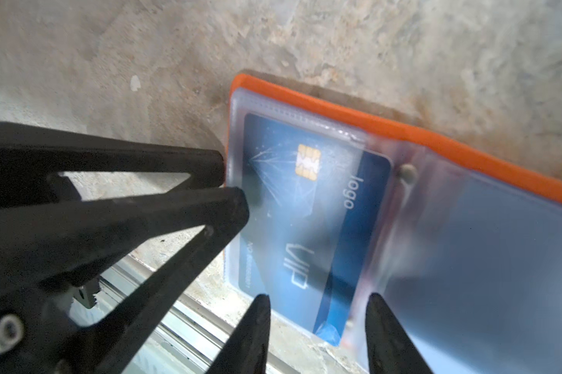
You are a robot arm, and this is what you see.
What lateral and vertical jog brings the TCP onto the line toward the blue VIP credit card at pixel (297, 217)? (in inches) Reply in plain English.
The sideways and vertical offset from the gripper's axis to the blue VIP credit card at pixel (297, 217) is 0.2 inches to the left and 0.8 inches up.
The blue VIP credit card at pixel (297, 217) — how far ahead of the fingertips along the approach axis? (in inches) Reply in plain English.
Ignoring sideways offset, the blue VIP credit card at pixel (297, 217) is ahead of the fingertips along the approach axis by 0.9 inches.
